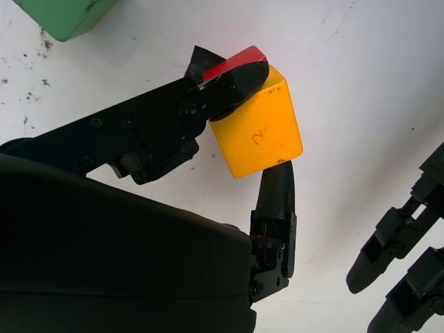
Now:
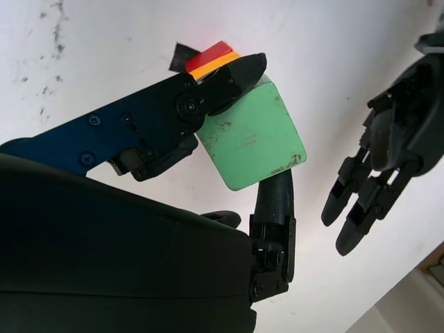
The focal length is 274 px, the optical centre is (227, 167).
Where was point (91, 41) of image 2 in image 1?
[87, 39]
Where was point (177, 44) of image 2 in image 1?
[196, 48]
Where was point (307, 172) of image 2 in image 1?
[344, 212]
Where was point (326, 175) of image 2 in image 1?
[367, 217]
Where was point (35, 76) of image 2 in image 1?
[17, 77]
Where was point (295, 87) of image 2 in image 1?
[343, 110]
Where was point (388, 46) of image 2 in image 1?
out of view
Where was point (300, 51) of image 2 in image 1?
[355, 66]
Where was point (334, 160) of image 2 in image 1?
[379, 201]
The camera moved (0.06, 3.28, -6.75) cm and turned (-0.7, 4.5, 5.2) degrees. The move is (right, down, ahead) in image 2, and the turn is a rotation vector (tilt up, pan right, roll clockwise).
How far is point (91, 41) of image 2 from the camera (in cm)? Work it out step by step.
In image 1: (87, 39)
Lens distortion: small
Corrected for the turn = (87, 39) rotated by (0.7, -4.5, -5.2) degrees = (46, 44)
Disparity in x = 46 - 91 = -45 px
Pixels from centre = 46 - 227 = -181 px
Depth = (focal length * move right - pixels from centre * move ahead) / disparity = (274 * 0.06 - (-181) * (-6.75)) / (-45) = (16.44 - 1221.75) / (-45) = -1205.31 / (-45) = 26.8 cm
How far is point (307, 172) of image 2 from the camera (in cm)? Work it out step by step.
In image 1: (344, 212)
Lens distortion: small
Corrected for the turn = (344, 212) rotated by (0.7, -4.5, -5.2) degrees = (322, 198)
Disparity in y = 198 - 172 = 26 px
Pixels from centre = 198 - 167 = 31 px
Depth = (focal length * move down - pixels from centre * move ahead) / disparity = (274 * 3.28 - 31 * (-6.75)) / 26 = (898.72 - (-209.25)) / 26 = 1107.97 / 26 = 42.6 cm
